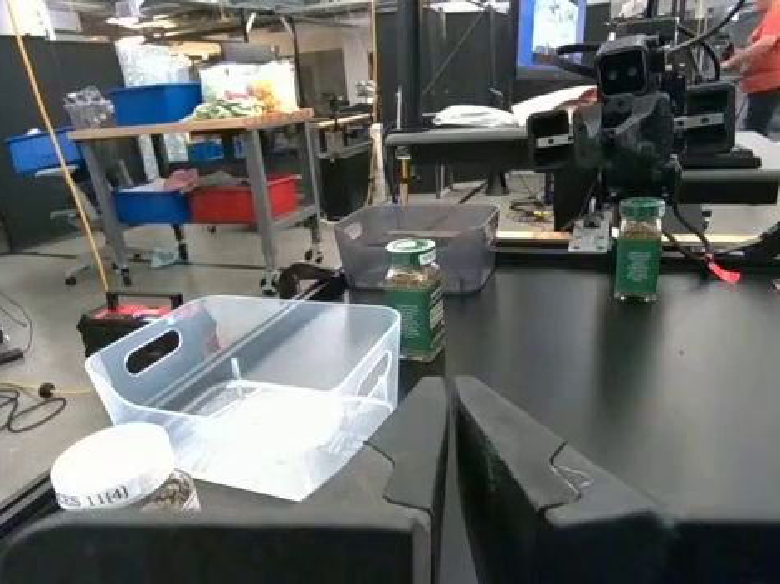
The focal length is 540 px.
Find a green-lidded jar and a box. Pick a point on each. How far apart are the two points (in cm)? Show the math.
Green-lidded jar: pixel (412, 296), depth ~ 47.8 cm
Box: pixel (254, 390), depth ~ 47.3 cm
Offset across the image ~ 16.2 cm
Depth offset = 47.8 - 47.3 = 0.5 cm
Straight-line distance = sqrt(offset across the image**2 + depth offset**2) = sqrt(16.2**2 + 0.5**2) = 16.2 cm
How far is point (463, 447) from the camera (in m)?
0.088
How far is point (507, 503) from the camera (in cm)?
6.8
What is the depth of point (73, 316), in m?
3.206
